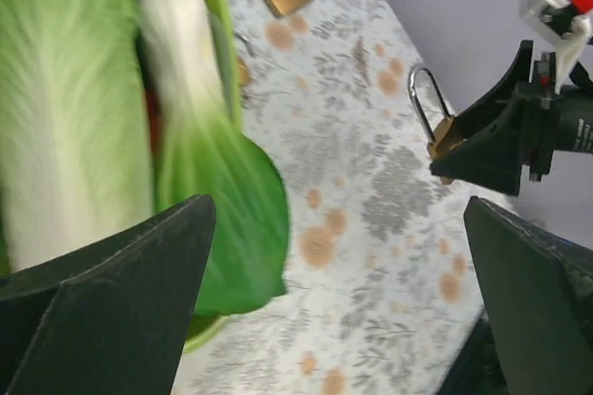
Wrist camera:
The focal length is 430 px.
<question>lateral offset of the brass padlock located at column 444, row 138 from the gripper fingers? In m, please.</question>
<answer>Centering the tool tip on the brass padlock located at column 444, row 138 calls for a sideways translation of 0.096 meters right.</answer>
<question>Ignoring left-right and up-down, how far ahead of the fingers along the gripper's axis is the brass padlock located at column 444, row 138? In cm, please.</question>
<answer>In the gripper's forward direction, the gap from the tips to the brass padlock located at column 444, row 138 measures 19.3 centimeters.</answer>
